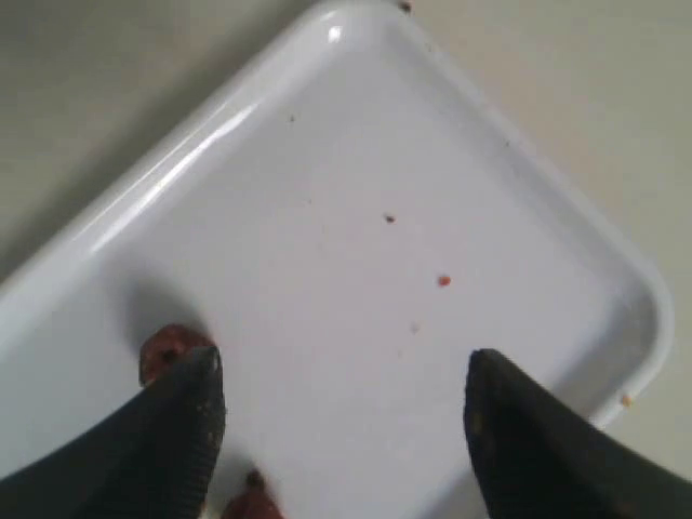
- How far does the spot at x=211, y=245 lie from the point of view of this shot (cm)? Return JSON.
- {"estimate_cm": 22.0}
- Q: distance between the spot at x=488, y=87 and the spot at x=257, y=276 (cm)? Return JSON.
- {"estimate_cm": 12.5}
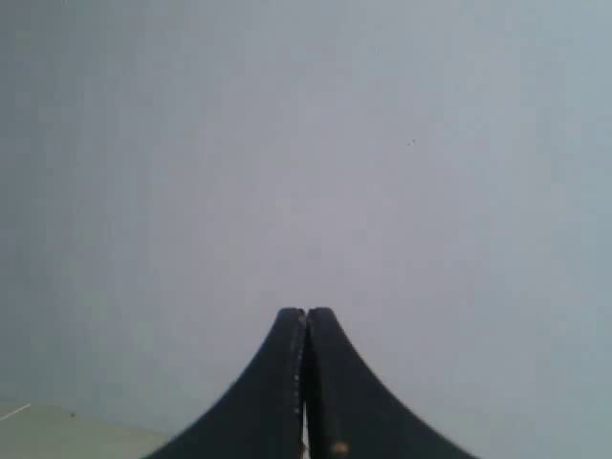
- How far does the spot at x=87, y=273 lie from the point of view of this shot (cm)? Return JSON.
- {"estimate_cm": 66.1}
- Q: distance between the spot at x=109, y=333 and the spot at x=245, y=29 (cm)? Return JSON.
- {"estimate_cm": 45.8}
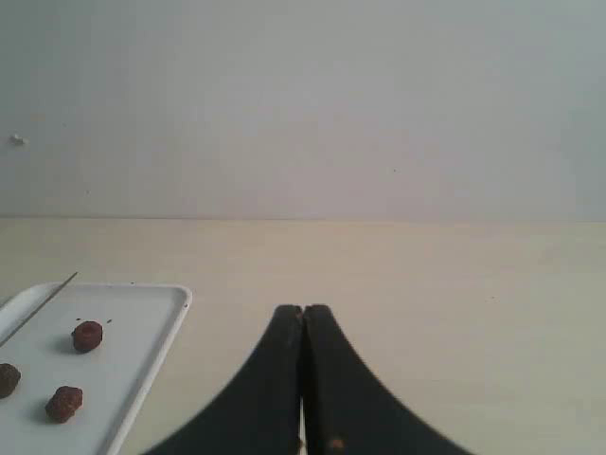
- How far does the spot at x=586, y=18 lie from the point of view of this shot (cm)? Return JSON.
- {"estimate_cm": 53.7}
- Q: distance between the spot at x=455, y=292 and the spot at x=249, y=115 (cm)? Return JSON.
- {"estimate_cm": 34.3}
